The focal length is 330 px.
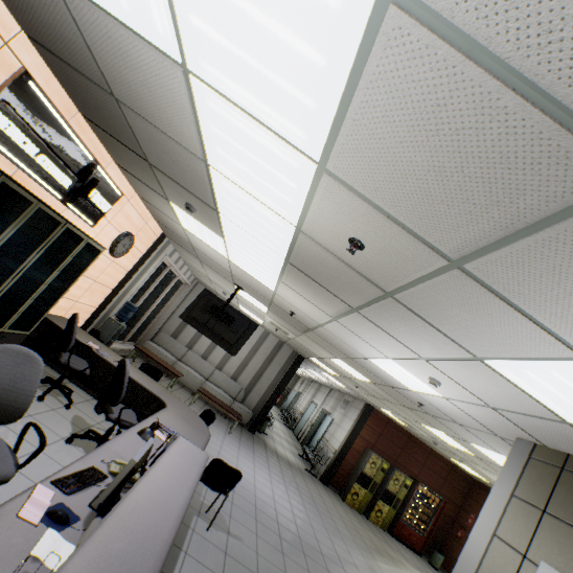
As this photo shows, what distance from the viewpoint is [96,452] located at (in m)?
2.82

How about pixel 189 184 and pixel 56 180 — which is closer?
pixel 189 184

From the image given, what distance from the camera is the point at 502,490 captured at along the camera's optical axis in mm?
3921

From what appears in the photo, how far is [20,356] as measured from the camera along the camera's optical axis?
263cm

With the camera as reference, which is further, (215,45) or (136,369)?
(136,369)

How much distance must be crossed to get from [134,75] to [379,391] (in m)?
7.95

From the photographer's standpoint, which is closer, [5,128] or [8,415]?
[8,415]

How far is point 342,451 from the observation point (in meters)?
12.1

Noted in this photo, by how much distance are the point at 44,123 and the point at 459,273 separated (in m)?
4.38

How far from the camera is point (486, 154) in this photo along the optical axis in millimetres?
1295

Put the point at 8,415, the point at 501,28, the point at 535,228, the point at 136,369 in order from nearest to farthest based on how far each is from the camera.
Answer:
the point at 501,28, the point at 535,228, the point at 8,415, the point at 136,369

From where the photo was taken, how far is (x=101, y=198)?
5.23 m

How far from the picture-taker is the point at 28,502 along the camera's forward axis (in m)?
1.88

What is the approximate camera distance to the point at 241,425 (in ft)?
39.1

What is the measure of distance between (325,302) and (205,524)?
3.41 metres

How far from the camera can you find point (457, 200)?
158 centimetres

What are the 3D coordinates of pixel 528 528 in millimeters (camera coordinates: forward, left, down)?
(3407, -2594, 2595)

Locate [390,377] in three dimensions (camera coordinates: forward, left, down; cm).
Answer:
(602, -191, 169)

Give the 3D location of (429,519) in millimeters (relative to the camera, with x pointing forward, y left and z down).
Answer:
(11241, -4997, 8142)

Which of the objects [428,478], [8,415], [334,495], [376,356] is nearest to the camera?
[8,415]

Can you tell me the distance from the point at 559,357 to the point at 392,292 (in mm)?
1237

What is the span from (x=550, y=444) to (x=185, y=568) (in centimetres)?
425

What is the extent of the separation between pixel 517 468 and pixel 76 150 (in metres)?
6.73
